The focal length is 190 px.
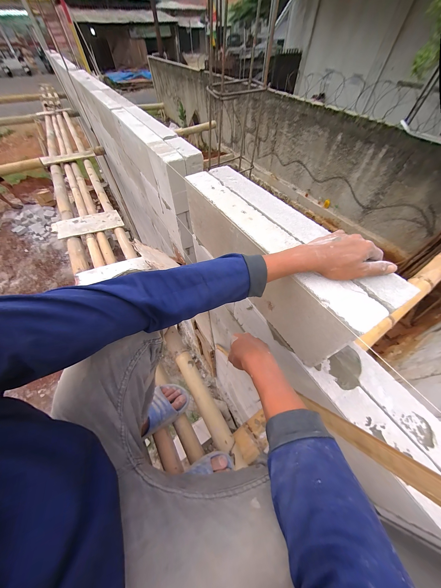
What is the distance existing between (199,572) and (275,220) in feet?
1.82

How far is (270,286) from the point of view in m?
0.42

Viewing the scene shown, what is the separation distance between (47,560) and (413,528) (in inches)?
23.38

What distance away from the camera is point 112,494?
25.1 cm

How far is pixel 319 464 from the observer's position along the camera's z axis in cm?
19.6

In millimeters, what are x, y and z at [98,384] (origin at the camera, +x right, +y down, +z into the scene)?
(-200, 148, 308)

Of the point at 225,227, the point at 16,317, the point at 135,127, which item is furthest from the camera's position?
the point at 135,127

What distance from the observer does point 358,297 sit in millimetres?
310

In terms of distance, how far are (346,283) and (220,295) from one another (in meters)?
0.22

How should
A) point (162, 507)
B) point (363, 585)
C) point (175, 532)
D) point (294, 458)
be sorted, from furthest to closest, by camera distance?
point (162, 507) → point (175, 532) → point (294, 458) → point (363, 585)

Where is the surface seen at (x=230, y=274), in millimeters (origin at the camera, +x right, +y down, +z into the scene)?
(15, -29, 287)

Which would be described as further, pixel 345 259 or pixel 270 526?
pixel 345 259

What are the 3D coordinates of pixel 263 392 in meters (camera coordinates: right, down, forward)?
(0.064, 0.147, 0.282)

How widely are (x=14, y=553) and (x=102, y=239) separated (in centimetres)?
133.3

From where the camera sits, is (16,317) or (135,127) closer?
(16,317)

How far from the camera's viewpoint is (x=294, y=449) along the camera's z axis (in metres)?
0.21

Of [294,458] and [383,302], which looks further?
[383,302]

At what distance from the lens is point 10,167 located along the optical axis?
1.75 meters

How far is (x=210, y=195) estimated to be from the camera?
0.50 meters

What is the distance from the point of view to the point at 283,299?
0.40 metres

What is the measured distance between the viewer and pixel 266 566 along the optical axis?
19.3cm

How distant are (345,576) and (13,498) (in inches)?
11.04

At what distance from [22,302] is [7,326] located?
28 millimetres
